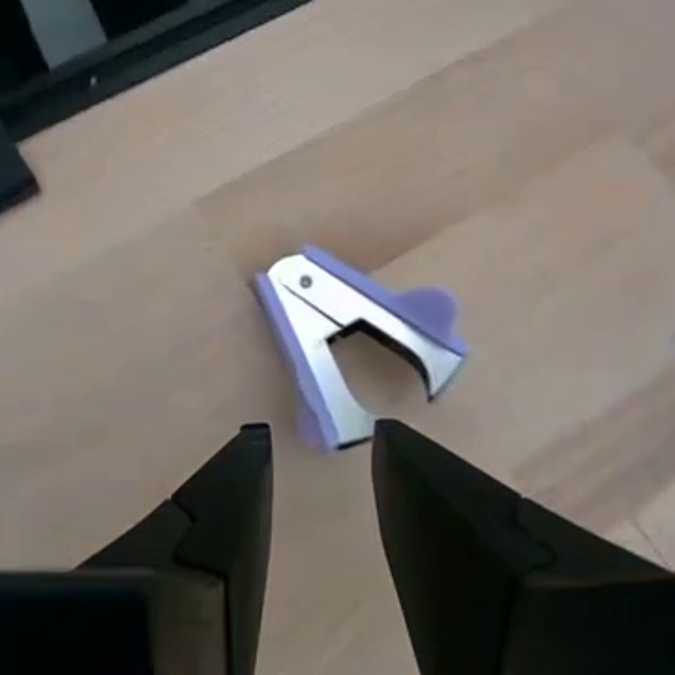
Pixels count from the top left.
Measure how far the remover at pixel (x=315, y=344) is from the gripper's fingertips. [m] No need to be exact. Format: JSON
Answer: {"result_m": 0.05}
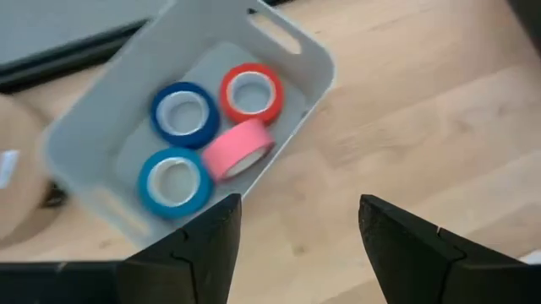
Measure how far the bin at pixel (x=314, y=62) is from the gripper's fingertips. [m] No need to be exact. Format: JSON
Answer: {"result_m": 0.15}
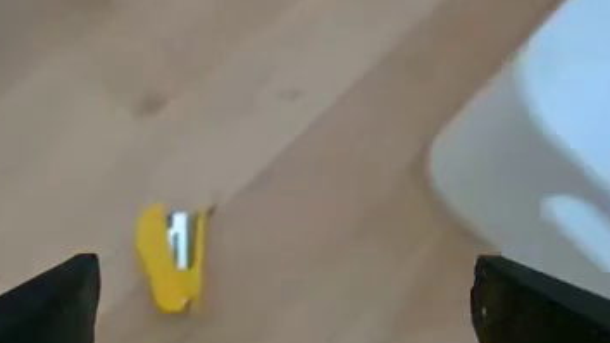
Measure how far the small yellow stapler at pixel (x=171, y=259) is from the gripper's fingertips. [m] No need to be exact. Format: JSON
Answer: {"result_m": 0.09}
